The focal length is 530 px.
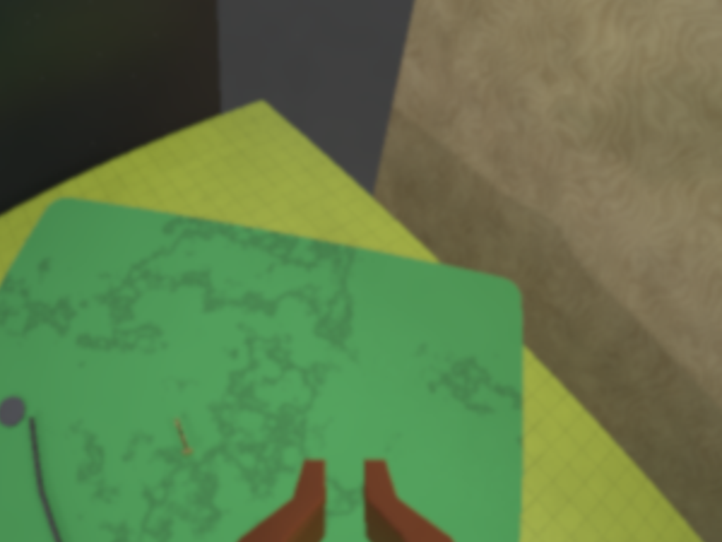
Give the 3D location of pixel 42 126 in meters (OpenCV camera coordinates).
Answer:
(-0.347, -0.166, 0.494)

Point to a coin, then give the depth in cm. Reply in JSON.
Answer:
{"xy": [10, 410], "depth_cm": 30.0}

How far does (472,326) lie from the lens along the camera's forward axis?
40.0 cm

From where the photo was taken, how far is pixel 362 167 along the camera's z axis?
1.54 m

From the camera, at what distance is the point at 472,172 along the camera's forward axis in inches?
26.33

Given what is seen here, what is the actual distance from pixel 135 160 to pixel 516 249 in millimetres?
468

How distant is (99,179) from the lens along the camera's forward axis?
0.45 meters

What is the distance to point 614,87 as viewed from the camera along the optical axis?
1.499ft

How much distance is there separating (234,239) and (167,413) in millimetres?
155

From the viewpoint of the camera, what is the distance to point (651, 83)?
423 mm

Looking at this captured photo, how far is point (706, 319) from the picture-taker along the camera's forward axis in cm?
47.5

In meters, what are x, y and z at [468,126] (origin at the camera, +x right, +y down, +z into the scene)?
(0.134, -0.182, 0.638)

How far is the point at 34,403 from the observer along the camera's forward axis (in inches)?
12.18
